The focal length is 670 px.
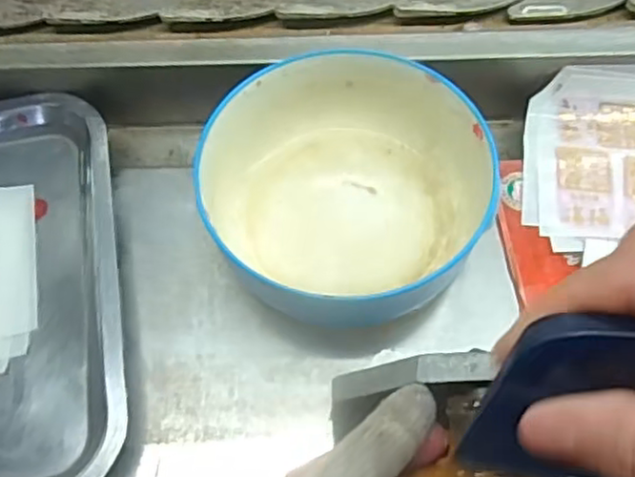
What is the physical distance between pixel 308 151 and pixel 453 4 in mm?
136

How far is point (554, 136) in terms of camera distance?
0.42m

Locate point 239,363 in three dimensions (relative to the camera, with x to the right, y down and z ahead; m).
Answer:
(-0.042, 0.069, 0.365)

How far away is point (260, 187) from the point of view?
0.41m

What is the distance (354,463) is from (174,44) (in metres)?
0.31

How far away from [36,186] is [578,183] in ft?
1.10

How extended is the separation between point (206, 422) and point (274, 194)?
0.462 feet

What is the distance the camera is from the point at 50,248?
39.8cm

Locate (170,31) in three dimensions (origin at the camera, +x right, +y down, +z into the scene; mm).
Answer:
(-100, -141, 453)

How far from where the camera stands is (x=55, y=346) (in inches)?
14.56

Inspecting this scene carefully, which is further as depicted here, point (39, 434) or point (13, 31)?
point (13, 31)

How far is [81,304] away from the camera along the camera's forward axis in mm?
378

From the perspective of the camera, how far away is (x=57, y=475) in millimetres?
335

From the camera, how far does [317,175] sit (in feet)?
1.37

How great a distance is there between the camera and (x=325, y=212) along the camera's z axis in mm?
406

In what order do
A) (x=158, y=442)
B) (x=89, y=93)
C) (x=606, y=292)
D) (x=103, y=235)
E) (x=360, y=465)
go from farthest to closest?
(x=89, y=93) > (x=103, y=235) > (x=158, y=442) > (x=360, y=465) > (x=606, y=292)

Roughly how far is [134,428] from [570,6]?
374mm

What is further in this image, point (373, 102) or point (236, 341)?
point (373, 102)

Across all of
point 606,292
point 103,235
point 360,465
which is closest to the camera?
point 606,292

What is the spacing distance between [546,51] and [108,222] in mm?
286

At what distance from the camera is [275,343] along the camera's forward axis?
1.210 feet

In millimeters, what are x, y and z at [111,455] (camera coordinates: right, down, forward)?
(-100, 105, 324)

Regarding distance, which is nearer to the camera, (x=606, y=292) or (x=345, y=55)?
(x=606, y=292)
